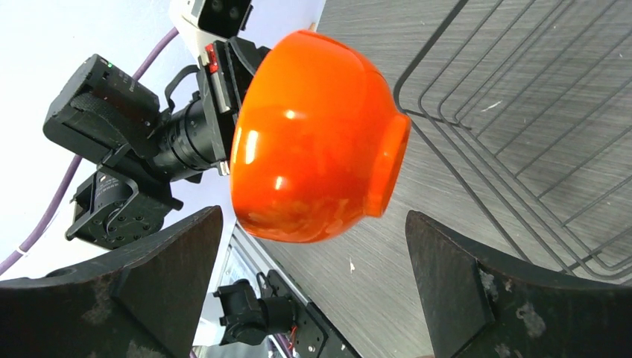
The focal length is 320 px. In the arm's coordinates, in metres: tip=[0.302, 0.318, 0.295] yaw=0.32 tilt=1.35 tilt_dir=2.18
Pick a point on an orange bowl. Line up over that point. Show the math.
Orange bowl: pixel (323, 128)
Where the gripper would land: (311, 216)
Offset right in the image ≈ 0.030 m
Offset up in the image ≈ 0.027 m
Image right, in the arm's axes = (cos(yaw), sin(yaw)) = (cos(0.32), sin(0.32)) = (0.949, 0.315)
Image up, in the arm's axes = (-sin(yaw), cos(yaw)) = (-0.315, 0.949)
Move = offset right × image right + offset up × image up = 0.030 × (0.949, 0.315) + 0.027 × (-0.315, 0.949) = (0.020, 0.035) m
Target = tip + move = (0.302, 0.318) + (0.020, 0.035) = (0.322, 0.353) m
Distance to move = √(0.020² + 0.035²) = 0.040 m
Lined up before moving (within 0.02 m)? 0.040 ≥ 0.02, so no
